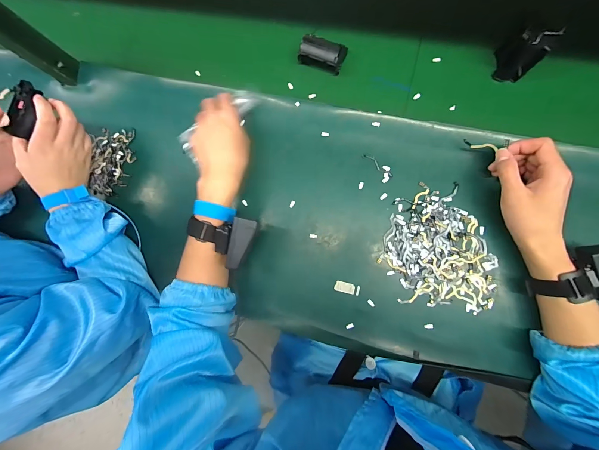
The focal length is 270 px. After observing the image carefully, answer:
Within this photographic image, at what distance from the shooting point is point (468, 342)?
36.7 centimetres

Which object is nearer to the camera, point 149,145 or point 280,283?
point 280,283

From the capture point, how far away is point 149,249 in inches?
18.05

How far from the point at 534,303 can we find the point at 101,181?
67.8 centimetres

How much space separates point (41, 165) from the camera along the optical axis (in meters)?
0.382

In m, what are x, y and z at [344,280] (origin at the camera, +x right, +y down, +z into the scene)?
(0.066, 0.083, 0.404)

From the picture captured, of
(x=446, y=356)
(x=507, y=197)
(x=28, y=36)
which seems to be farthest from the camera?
(x=28, y=36)

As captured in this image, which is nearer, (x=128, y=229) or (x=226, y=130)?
(x=226, y=130)

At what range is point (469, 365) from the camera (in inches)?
14.15

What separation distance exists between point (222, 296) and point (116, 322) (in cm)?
14.4

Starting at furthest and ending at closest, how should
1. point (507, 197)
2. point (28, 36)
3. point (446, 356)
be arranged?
point (28, 36), point (446, 356), point (507, 197)

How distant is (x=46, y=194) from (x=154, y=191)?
141 mm

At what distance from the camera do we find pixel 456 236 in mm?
381

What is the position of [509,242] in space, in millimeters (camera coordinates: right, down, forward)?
(278, 23, 358)

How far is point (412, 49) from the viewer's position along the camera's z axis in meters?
0.425

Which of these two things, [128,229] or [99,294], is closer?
[99,294]

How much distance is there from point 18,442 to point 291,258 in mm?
1595

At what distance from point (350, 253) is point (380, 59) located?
0.318 m

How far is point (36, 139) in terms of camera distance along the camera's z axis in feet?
1.207

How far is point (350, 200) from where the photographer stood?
1.351ft

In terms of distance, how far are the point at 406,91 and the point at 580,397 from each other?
1.436 feet

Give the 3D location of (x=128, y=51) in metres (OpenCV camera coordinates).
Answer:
(-0.318, -0.322, 0.505)

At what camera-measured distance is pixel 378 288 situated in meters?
0.394
